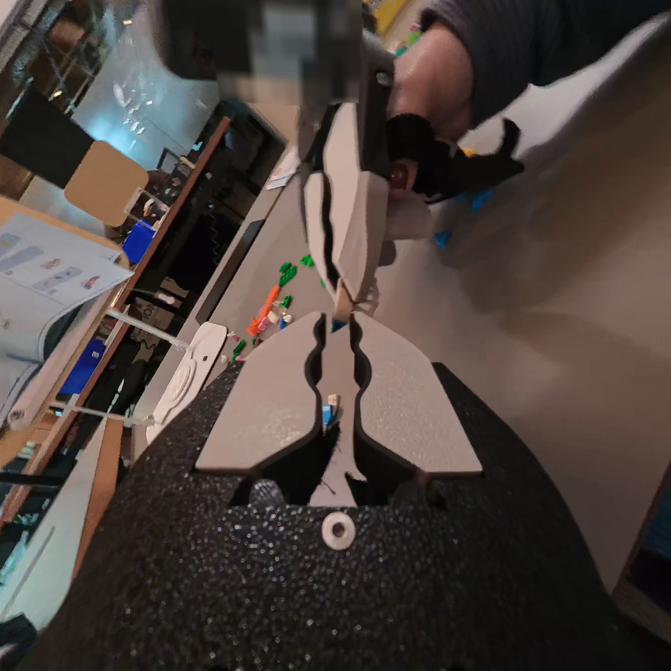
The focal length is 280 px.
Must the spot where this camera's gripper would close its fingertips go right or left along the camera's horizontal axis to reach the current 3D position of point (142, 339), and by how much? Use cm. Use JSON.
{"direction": "left", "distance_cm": 120.7}

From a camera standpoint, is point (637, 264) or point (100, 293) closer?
point (637, 264)

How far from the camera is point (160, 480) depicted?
61 mm

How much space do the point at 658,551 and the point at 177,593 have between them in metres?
0.143

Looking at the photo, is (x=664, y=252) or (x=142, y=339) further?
(x=142, y=339)

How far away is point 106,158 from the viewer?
4.326 ft

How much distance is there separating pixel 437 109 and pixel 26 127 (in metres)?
1.731

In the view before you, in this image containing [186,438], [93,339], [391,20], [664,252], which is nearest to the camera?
[186,438]

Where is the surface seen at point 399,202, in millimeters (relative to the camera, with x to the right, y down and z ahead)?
(33, -68, 144)

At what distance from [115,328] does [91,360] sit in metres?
0.224

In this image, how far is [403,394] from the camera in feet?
0.271

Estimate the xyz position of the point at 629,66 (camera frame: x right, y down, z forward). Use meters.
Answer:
(0.168, -0.154, 0.161)

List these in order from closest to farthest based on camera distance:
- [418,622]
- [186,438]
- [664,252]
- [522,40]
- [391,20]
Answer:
[418,622]
[186,438]
[664,252]
[522,40]
[391,20]

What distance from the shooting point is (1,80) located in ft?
8.245

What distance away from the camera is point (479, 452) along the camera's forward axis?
0.067 m

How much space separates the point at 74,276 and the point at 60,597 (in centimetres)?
37.4

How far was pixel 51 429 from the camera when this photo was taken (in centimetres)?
215.4

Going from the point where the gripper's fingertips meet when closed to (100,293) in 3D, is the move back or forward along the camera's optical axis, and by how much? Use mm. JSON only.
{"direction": "forward", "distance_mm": 231}

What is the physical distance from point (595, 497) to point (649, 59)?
0.230 m

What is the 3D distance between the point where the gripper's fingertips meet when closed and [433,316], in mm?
76

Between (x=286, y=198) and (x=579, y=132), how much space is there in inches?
17.80

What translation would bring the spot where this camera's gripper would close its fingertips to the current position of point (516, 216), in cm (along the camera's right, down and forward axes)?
(11.1, -6.3, 2.9)

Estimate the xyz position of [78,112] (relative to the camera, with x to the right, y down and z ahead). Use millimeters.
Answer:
(-2556, -2215, 2799)

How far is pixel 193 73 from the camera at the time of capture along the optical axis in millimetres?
147

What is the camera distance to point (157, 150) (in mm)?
3168

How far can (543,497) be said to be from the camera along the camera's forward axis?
0.058 m

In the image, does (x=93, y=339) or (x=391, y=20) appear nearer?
(x=391, y=20)
